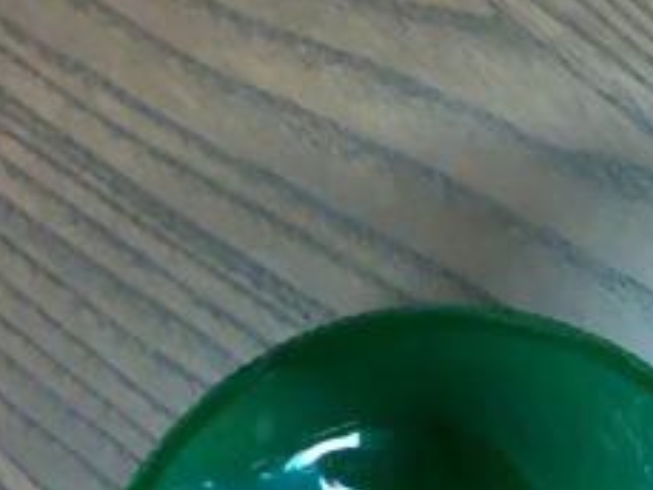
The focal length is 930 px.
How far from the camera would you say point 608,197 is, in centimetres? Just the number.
16.4
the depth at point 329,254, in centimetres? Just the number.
17.1
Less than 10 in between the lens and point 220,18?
yes
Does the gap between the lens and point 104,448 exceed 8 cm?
yes
